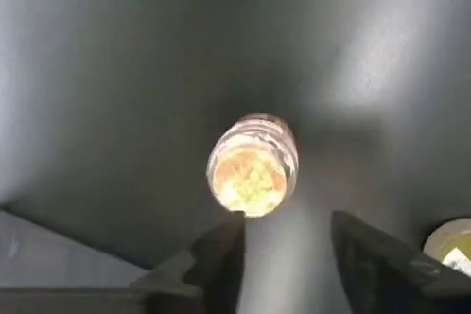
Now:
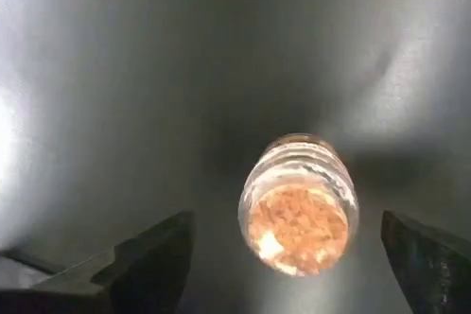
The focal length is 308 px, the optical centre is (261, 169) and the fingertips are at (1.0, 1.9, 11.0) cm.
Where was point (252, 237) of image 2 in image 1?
[216, 186]
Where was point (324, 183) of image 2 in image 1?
[271, 150]
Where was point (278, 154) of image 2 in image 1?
[240, 127]
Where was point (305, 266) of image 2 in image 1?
[254, 209]
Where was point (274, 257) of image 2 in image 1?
[232, 202]
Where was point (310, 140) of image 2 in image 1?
[267, 118]
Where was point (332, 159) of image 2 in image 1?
[281, 133]
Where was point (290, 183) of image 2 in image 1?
[246, 147]
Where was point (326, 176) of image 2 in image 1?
[274, 144]
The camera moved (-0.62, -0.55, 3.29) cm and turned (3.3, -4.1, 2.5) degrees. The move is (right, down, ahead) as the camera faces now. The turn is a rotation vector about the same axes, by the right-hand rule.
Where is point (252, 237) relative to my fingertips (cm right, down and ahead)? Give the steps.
Match in image 1: (216, 186)
Lens distortion: small
Corrected for the turn = (216, 186) rotated by (-3.3, 4.1, -2.5) degrees = (239, 205)
Shift in y = 205 - 237 = -32 px
Pixels from centre = 205 - 169 = 36 px
Depth = (focal length * move down - pixels from centre * move ahead) / shift = (308 * (-0.55) - 36 * 3.29) / (-32) = (-169.4 - 118.44) / (-32) = -287.84 / (-32) = 9.0 cm
Right of the camera = (x - centre x) * depth / focal length = (252 - 261) * 9.0 / 308 = -0.3 cm
Down from the camera = (y - centre y) * depth / focal length = (237 - 169) * 9.0 / 308 = 2.0 cm
From the fingertips = (right, down, depth) - fingertips = (-0.3, 2.0, 9.0) - (1.0, 1.9, 11.0) = (-1.3, 0.1, -2.0) cm
Between the fingers? yes
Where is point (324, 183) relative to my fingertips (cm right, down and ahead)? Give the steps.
Match in image 1: (271, 150)
Lens distortion: small
Corrected for the turn = (271, 150) rotated by (-3.3, 4.1, -2.5) degrees = (293, 167)
Shift in x = 293 - 324 = -31 px
Pixels from centre = 293 - 261 = 32 px
Depth = (focal length * move right - pixels from centre * move ahead) / shift = (308 * (-0.62) - 32 * 3.29) / (-31) = (-190.96 - 105.28) / (-31) = -296.24 / (-31) = 9.6 cm
Right of the camera = (x - centre x) * depth / focal length = (324 - 261) * 9.6 / 308 = 2.0 cm
Down from the camera = (y - centre y) * depth / focal length = (183 - 169) * 9.6 / 308 = 0.4 cm
From the fingertips = (right, down, depth) - fingertips = (2.0, 0.4, 9.6) - (1.0, 1.9, 11.0) = (1.0, -1.5, -1.4) cm
Between the fingers? no
